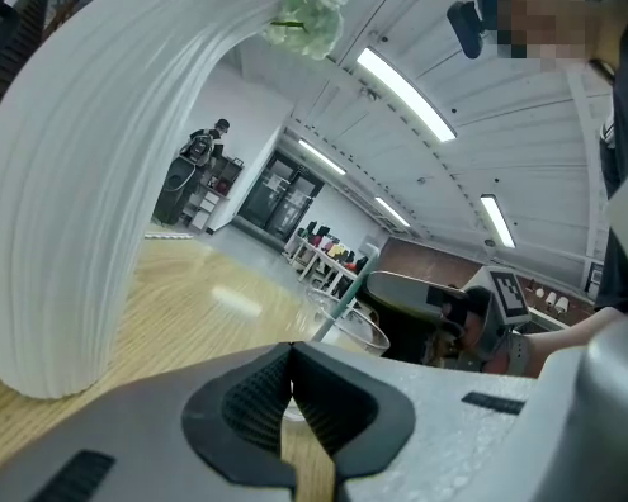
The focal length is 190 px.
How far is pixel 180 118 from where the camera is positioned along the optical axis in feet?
0.204

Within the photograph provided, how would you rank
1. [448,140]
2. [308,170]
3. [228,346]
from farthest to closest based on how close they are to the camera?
[308,170] → [448,140] → [228,346]

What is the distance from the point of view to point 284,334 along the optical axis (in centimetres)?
27.7

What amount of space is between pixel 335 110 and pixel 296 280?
3223 millimetres

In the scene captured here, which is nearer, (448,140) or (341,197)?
(448,140)

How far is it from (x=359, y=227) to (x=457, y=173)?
9.557 ft

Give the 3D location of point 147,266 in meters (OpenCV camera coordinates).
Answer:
(-0.214, 0.021, 0.194)

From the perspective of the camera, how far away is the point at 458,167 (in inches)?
96.24

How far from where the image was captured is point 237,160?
2929 mm

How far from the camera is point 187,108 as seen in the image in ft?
0.208

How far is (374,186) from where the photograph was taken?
14.905 ft

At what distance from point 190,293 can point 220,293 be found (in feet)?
0.179

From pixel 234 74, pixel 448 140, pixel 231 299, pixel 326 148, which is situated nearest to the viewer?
pixel 231 299

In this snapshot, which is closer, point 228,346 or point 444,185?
point 228,346

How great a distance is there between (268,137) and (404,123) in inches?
87.39

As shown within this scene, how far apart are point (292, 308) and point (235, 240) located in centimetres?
370.4

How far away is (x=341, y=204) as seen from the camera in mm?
4990

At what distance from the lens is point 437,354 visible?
17.7cm

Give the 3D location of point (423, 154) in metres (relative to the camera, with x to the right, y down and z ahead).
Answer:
(1.751, -1.508, 2.683)

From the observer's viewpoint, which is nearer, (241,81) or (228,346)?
(228,346)

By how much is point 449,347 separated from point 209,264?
1.263 feet

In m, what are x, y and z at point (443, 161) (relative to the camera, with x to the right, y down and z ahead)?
(2.001, -1.339, 2.539)

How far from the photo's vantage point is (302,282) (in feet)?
13.369
